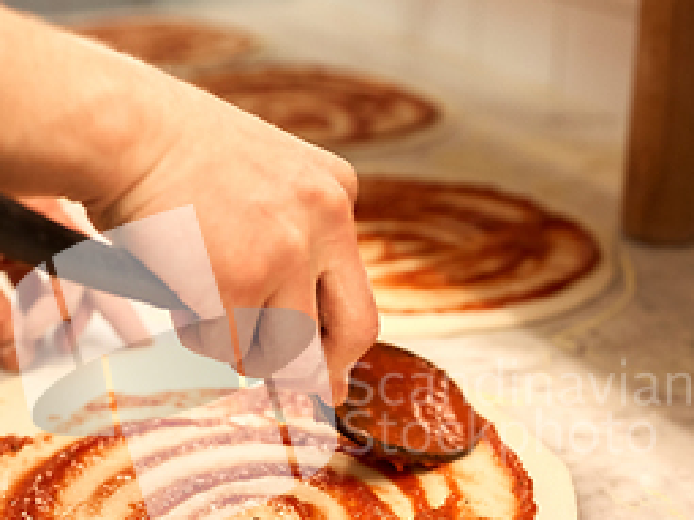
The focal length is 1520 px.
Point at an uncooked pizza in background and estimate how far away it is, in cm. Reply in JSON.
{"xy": [325, 102], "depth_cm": 147.4}
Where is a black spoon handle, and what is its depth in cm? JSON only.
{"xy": [28, 235], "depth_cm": 59.3}
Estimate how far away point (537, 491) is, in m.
0.77
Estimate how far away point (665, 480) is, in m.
0.78
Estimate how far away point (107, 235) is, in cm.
65.0
